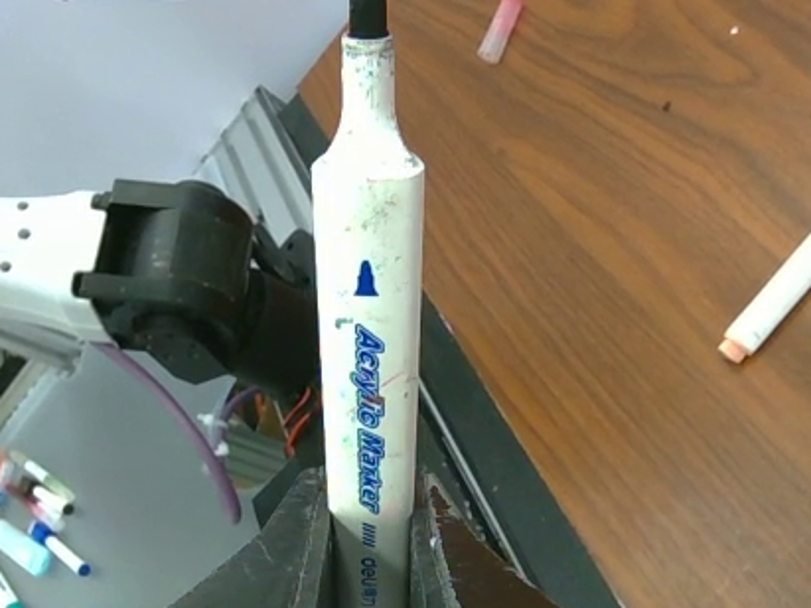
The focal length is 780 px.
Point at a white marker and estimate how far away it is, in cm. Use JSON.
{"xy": [368, 180], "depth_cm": 8.6}
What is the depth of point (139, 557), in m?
0.546
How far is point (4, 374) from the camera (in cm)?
102.3
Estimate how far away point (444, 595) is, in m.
0.087
